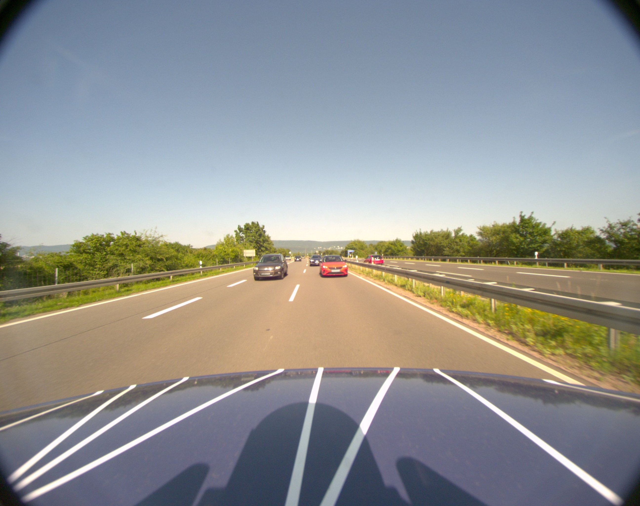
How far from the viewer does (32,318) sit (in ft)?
23.1

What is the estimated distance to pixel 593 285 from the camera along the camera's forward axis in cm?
1029

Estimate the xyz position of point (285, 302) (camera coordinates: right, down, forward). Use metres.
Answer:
(-1.28, 1.65, 7.97)

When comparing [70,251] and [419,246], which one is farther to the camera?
[419,246]

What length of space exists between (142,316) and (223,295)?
10.6 feet

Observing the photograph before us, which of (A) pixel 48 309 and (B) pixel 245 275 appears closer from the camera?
(A) pixel 48 309

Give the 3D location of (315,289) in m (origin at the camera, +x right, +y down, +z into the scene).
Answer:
(-0.27, 1.59, 10.41)

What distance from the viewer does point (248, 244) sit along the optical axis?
4424 cm

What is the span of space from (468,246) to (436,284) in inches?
1315

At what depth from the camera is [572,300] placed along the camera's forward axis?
7752 millimetres

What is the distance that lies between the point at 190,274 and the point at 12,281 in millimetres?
7763

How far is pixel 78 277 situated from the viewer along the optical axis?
12960 mm

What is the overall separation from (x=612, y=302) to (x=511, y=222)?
2321cm

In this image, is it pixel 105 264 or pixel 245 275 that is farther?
pixel 245 275

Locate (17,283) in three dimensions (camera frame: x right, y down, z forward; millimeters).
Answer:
(-13149, 1221, 9720)

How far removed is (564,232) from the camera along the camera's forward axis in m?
20.4

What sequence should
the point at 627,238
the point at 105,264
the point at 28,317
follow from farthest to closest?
1. the point at 627,238
2. the point at 105,264
3. the point at 28,317

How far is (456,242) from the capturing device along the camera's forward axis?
35.0 m

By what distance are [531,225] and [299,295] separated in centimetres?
2725

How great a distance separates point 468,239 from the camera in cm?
3679

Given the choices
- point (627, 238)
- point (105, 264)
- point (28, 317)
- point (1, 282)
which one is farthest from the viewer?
point (627, 238)

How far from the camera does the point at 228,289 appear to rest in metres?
11.6

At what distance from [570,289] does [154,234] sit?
23.3m
